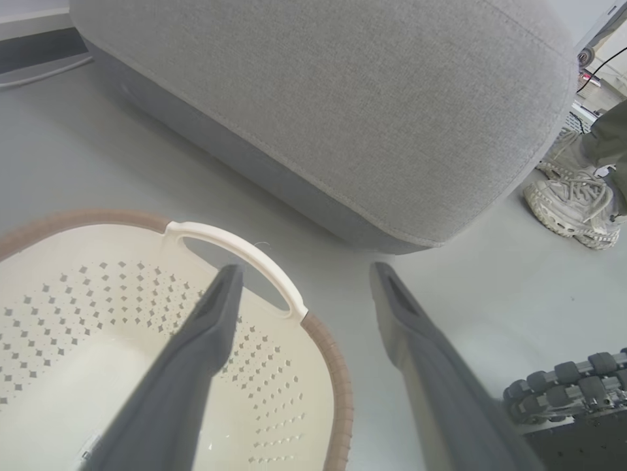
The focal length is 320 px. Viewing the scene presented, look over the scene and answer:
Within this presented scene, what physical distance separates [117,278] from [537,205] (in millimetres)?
961

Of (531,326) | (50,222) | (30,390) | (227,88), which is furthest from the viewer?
(531,326)

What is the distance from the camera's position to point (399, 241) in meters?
0.374

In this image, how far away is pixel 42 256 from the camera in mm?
188

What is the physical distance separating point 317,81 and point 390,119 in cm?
7.5

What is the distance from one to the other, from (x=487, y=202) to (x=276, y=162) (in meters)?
0.230

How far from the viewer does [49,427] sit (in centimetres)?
22.7

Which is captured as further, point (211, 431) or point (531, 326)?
point (531, 326)

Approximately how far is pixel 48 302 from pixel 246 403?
17.6 cm

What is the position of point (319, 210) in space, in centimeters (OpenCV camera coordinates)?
(0.8, -3.0, 40.1)

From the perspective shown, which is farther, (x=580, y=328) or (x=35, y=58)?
(x=580, y=328)

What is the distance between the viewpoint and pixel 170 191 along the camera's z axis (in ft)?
1.402

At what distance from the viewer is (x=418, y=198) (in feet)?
1.067

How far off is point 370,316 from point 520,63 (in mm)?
317

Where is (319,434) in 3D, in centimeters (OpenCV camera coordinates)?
(0.4, 12.5, 19.3)

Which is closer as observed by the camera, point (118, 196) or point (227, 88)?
point (227, 88)

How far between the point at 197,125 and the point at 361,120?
0.684 ft

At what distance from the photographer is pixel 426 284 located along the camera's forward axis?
51.4cm

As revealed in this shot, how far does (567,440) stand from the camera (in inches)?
12.70

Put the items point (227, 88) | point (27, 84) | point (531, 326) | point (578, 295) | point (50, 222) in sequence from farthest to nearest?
point (578, 295) → point (531, 326) → point (27, 84) → point (227, 88) → point (50, 222)

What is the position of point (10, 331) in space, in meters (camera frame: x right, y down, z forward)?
(-0.197, 0.062, 0.195)

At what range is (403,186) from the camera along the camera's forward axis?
0.323 m

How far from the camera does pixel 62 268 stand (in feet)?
0.668
